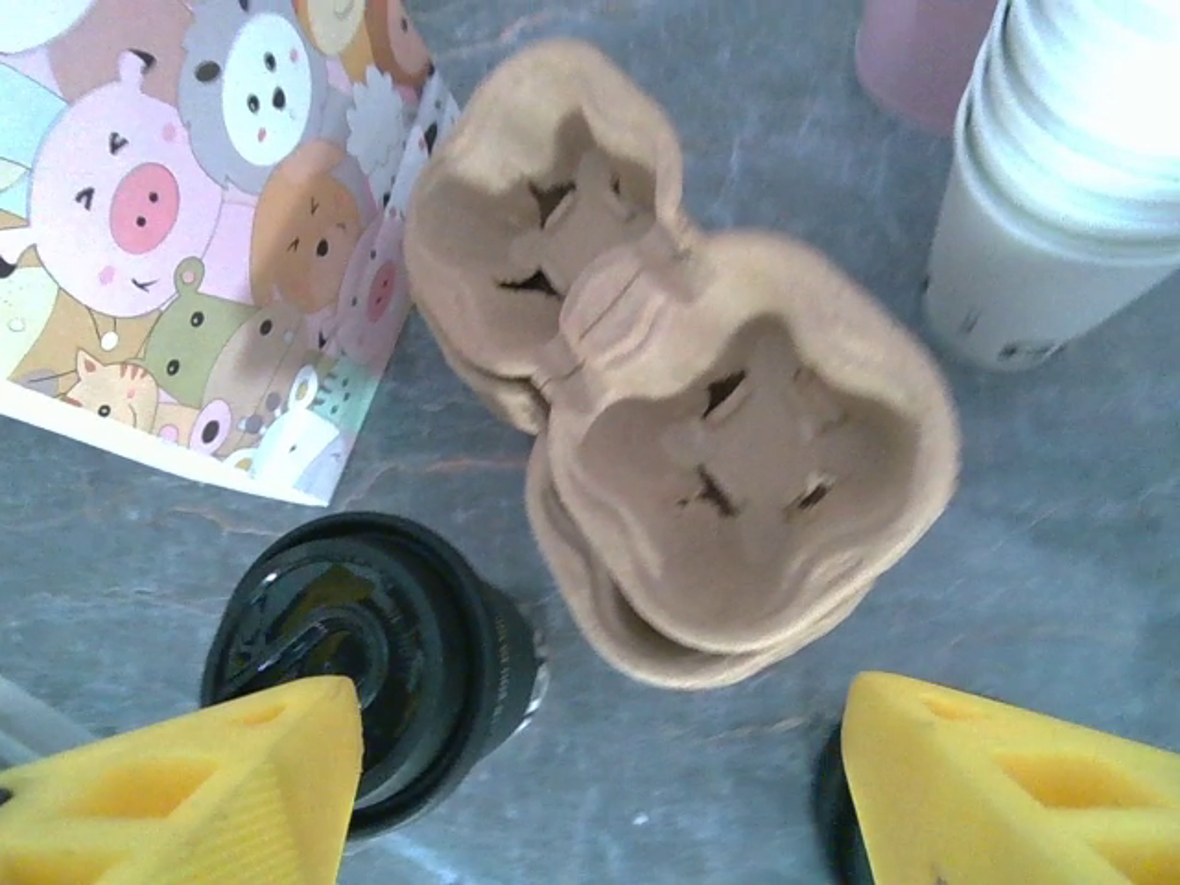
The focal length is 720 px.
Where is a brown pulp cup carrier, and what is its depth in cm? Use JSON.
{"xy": [747, 447], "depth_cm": 23.9}
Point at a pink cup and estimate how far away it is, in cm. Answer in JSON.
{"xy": [915, 45], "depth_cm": 30.6}
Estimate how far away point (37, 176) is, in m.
0.18
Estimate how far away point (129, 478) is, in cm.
37.3
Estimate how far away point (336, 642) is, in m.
0.20
